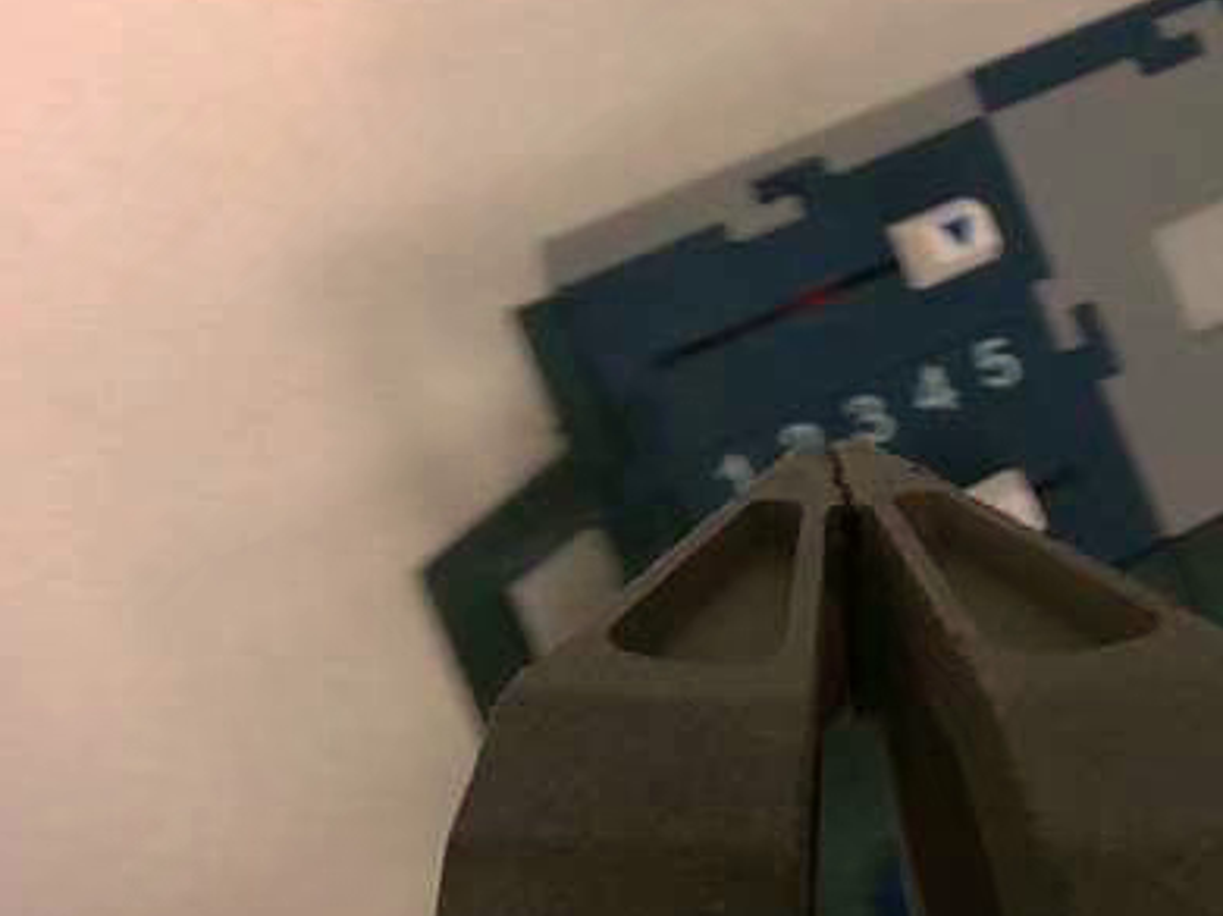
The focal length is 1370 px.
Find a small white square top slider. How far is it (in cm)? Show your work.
Location: (948, 239)
Edges: (897, 261), (996, 221)
Apparent size = sqrt((996 - 897)^2 + (261 - 221)^2) = 107 px
True size ≈ 2.2 cm
Distance = focal length * true size / apparent size = 1370 * 2.2 / 107 = 28.2 cm
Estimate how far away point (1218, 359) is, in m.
0.295
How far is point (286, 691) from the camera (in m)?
0.342
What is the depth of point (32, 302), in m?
0.343
